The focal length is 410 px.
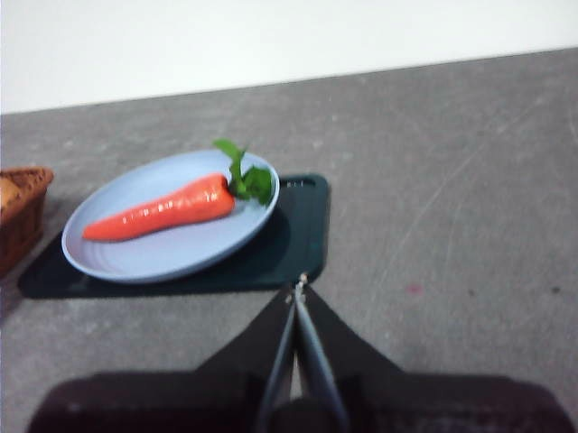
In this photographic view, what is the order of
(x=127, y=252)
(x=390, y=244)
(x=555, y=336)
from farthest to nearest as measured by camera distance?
(x=127, y=252), (x=390, y=244), (x=555, y=336)

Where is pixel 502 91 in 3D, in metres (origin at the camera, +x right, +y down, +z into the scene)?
(0.274, -0.165, 0.543)

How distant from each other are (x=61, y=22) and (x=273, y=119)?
17.79 inches

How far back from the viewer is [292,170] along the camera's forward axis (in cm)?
45.9

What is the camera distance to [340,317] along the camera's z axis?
27.9 centimetres

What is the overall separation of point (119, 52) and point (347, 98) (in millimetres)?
436

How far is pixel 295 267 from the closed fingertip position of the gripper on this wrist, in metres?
0.197

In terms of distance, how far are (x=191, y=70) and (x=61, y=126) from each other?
0.807ft

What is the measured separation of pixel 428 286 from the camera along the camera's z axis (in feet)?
0.946

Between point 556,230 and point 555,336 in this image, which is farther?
point 556,230

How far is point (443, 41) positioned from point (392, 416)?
2.375 feet

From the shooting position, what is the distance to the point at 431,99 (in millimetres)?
560

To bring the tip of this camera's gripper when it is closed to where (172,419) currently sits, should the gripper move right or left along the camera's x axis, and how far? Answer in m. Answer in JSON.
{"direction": "left", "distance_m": 0.017}

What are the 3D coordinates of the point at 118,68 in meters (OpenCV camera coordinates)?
(-0.330, -0.275, 0.761)

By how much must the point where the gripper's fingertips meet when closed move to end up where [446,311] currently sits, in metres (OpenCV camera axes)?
(0.098, 0.034, 0.145)

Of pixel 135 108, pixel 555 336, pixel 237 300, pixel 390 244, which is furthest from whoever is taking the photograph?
pixel 135 108

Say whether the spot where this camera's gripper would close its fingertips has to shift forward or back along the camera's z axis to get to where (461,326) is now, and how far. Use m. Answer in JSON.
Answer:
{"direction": "forward", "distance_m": 0.135}

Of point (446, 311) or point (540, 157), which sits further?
point (540, 157)

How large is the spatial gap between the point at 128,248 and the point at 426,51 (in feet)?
1.863

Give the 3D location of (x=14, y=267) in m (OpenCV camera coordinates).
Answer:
(-0.268, 0.050, 0.389)

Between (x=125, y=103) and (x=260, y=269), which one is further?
(x=125, y=103)

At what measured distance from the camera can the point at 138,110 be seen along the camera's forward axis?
72.8 centimetres

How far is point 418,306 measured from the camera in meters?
0.276

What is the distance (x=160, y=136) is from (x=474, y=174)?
43.6cm

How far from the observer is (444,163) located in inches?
16.39

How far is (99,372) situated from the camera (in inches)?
11.18

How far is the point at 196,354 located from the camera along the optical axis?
0.275 m
